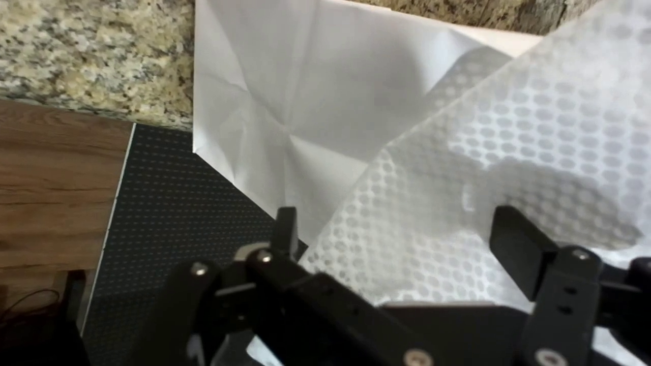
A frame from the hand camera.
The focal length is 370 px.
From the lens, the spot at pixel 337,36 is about 17.5 centimeters away.
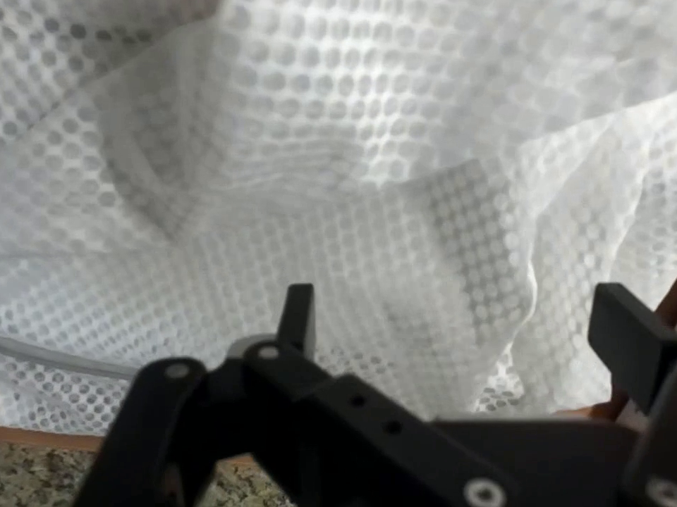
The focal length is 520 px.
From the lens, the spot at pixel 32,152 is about 17.2 centimeters away.
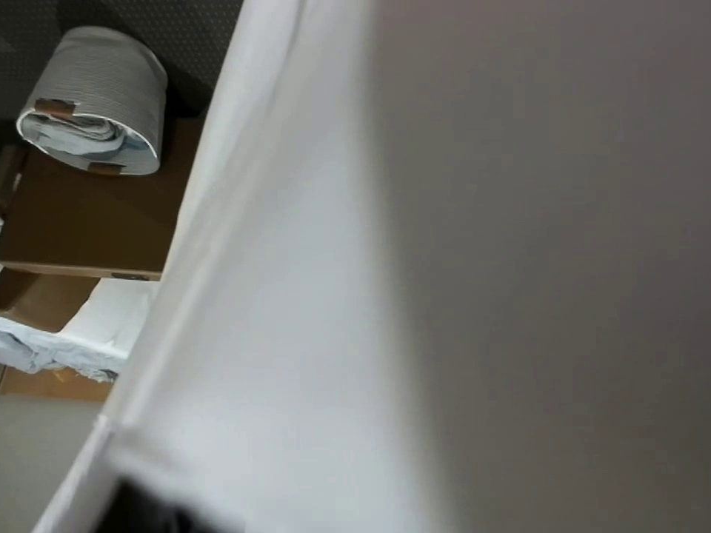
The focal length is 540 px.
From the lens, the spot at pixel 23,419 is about 374.0 centimeters away.
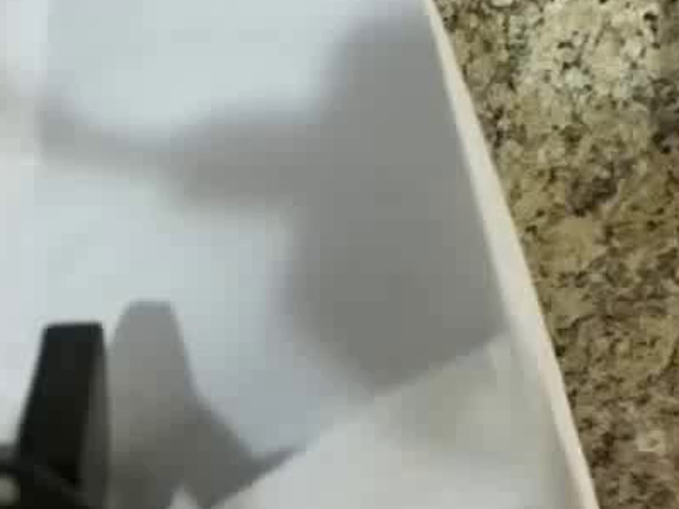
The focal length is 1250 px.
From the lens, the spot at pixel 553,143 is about 50.4 centimeters away.
